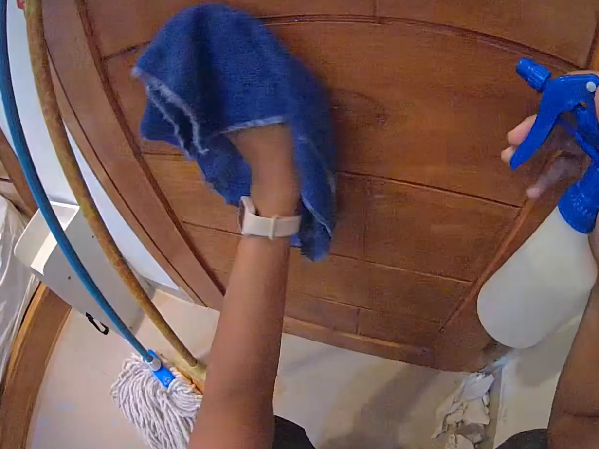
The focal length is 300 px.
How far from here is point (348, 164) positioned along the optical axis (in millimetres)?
281

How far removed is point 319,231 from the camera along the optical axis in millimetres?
289

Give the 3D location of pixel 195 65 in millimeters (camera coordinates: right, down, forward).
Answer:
(-85, -125, 203)

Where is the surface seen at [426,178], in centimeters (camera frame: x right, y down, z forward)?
(11.8, -4.5, 26.3)

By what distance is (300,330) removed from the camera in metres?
0.675

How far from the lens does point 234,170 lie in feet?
1.107

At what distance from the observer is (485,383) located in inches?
21.87

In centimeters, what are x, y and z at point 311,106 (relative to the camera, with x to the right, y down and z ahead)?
(0.7, -9.2, 22.0)

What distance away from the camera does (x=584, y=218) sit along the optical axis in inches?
4.76

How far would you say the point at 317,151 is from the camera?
0.784 feet

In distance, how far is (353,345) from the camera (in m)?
0.664

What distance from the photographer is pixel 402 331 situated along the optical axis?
54.7 cm
